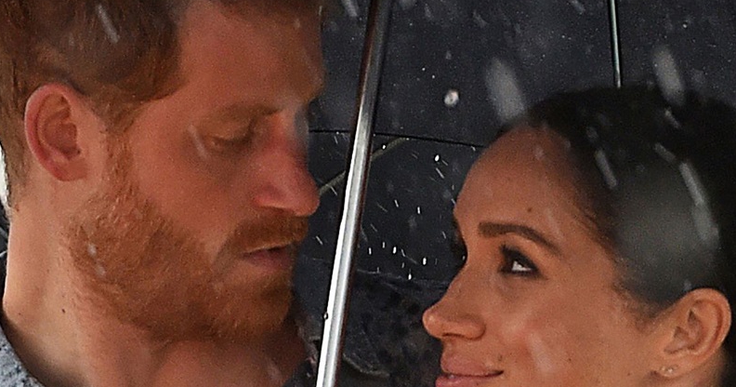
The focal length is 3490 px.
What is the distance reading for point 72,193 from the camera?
19.2 ft

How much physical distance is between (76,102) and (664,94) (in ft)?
3.25

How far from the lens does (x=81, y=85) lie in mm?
5851

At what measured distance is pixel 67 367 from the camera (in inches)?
228

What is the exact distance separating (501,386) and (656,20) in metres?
1.29

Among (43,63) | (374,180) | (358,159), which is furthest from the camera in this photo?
(374,180)

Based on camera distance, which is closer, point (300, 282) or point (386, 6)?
point (386, 6)

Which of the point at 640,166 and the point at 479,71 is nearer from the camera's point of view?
the point at 640,166

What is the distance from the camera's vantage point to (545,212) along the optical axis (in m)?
5.62

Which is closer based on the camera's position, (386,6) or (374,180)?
(386,6)

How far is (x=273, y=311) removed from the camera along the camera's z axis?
18.7ft

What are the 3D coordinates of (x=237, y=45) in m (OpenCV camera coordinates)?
(-0.22, -0.24, 5.77)

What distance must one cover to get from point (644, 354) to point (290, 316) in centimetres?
73

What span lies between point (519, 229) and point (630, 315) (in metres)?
0.24

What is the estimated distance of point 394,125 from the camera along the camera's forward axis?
7055mm

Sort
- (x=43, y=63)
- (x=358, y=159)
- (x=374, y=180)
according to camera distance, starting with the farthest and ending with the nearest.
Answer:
(x=374, y=180) > (x=43, y=63) > (x=358, y=159)

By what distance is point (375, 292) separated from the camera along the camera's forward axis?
609cm

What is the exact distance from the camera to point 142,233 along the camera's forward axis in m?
5.70

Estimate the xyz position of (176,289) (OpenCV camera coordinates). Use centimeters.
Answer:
(-31, 16, 569)

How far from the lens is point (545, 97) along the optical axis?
21.2 feet

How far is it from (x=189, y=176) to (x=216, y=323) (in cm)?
24

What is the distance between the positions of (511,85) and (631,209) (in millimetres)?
1258

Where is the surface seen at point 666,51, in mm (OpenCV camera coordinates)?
(560, -266, 6556)
